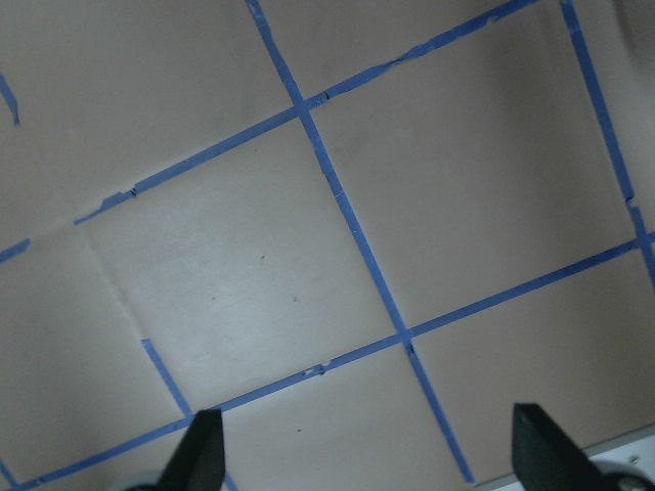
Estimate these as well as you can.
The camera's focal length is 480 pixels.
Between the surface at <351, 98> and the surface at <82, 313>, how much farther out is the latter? 65 mm
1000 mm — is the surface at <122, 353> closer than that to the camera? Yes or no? yes
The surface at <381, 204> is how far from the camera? 446 mm
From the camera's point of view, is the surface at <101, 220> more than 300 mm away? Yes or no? yes
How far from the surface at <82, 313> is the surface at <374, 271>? 303 mm
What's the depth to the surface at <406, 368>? 484 mm
